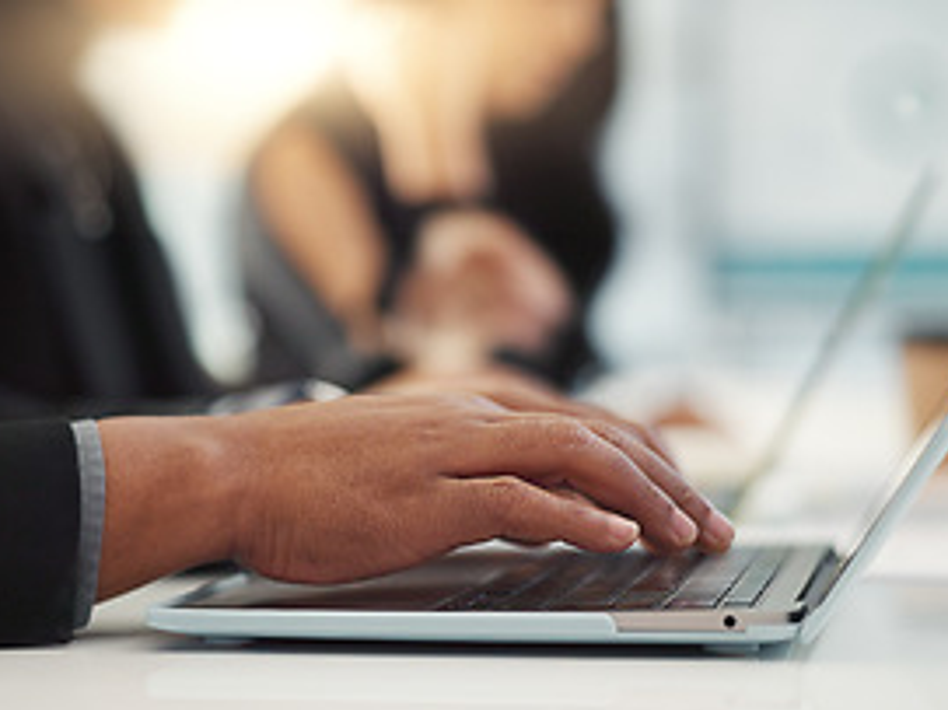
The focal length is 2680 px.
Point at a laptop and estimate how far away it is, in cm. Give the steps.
Location: (830, 348)
Opposite edges: (729, 515), (932, 173)
Size in pixels = √((932 - 729)² + (515 - 173)²) = 398 px
Real size ≈ 20.0 cm
Distance from the camera = focal length · real size / size in pixels = 2680 · 20.0 / 398 = 134.7 cm
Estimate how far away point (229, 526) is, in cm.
92.1
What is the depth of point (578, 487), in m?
0.928
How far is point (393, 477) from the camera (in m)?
0.910
